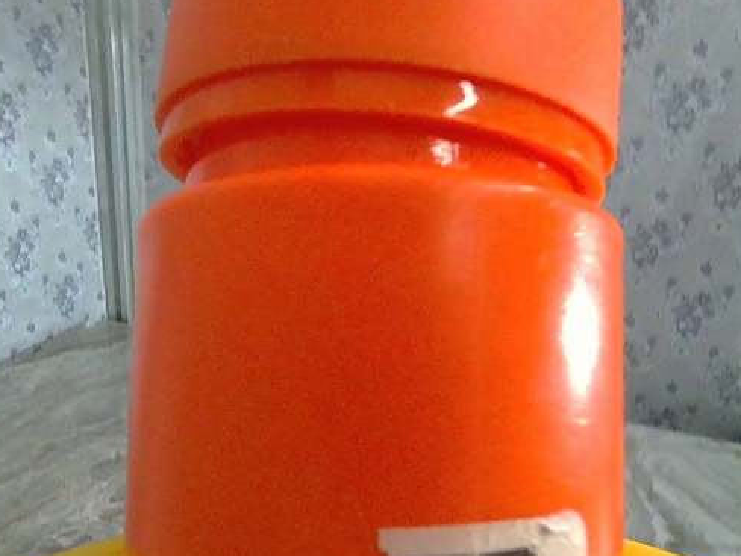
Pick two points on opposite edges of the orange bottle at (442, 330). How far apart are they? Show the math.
True size: about 4.7 cm
Endpoints: (137, 330), (620, 330)
Size in pixels = 620 - 137 = 483 px
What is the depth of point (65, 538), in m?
0.374
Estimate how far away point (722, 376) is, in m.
0.607
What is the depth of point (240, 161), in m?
0.055
